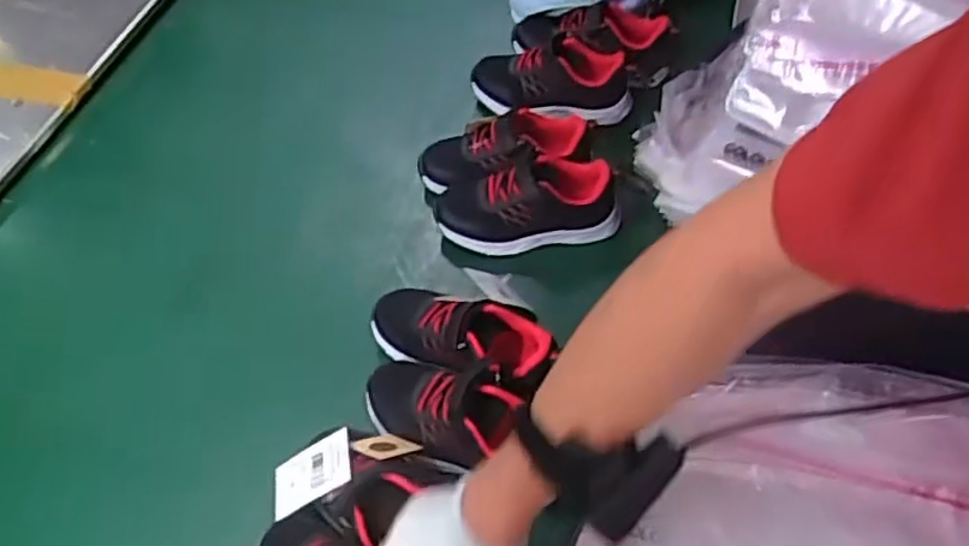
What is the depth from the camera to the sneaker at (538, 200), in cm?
81.4
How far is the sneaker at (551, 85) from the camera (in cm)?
93.1
